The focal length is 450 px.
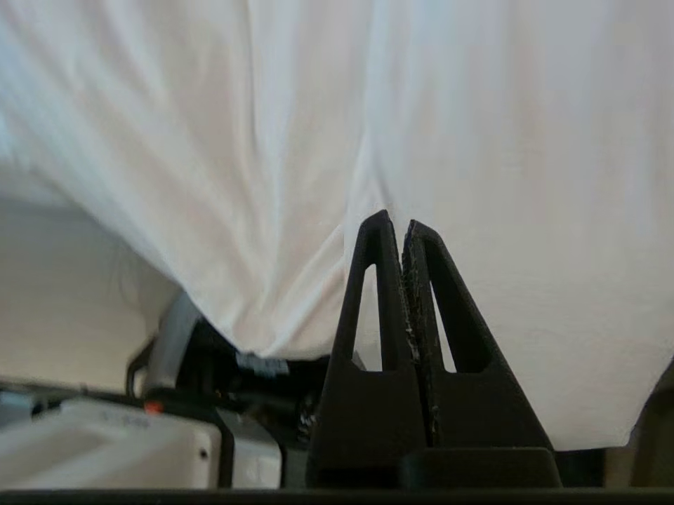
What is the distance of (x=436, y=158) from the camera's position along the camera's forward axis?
273 mm

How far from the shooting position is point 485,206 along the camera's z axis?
26.8cm

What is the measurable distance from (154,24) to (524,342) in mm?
342

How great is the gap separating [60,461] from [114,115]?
308mm

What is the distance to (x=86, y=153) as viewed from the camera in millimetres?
365

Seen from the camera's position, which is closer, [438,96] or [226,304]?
[438,96]

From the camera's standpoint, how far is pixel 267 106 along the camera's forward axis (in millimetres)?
336

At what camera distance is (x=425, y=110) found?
0.887 ft

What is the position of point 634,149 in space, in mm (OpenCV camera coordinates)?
(166, -58, 240)

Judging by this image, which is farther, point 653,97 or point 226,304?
point 226,304

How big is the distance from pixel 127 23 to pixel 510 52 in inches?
10.46

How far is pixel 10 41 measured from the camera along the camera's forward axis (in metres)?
0.363

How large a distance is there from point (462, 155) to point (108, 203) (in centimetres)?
28.0

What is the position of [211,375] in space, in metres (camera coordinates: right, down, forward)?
(-0.239, 0.238, 0.889)

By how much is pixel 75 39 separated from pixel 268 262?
0.209 meters

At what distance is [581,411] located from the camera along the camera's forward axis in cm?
30.9

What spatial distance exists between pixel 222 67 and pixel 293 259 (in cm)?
15.1

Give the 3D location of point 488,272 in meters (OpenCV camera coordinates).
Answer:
(0.094, 0.013, 0.276)

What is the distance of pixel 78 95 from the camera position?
0.351m

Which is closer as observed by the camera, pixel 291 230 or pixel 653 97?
pixel 653 97

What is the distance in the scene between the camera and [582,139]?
0.805 ft
